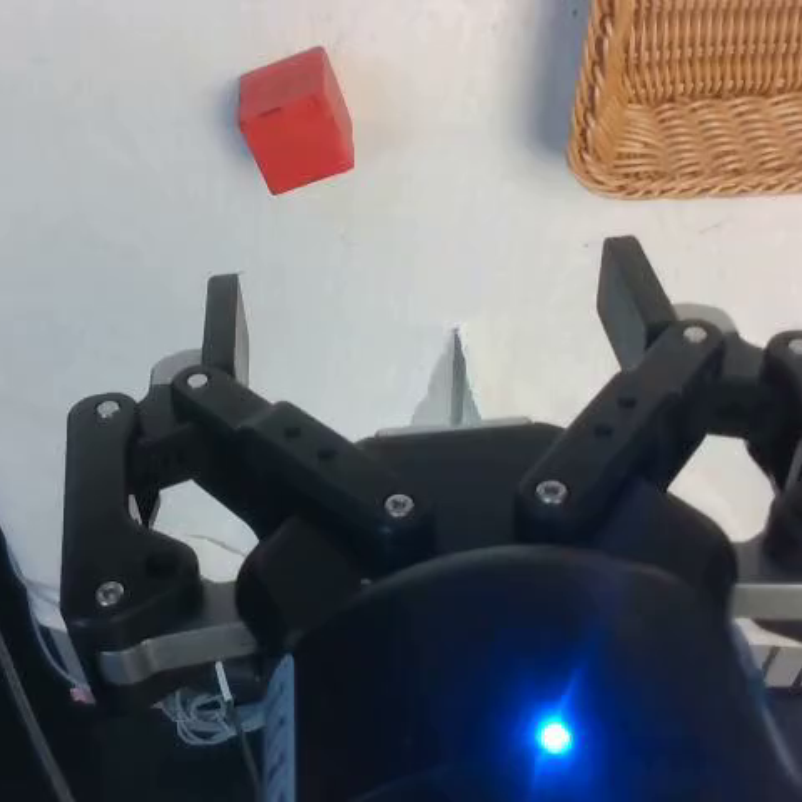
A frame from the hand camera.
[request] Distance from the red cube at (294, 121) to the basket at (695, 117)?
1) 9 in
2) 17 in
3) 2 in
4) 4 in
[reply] 1
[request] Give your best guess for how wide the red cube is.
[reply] 2 in.
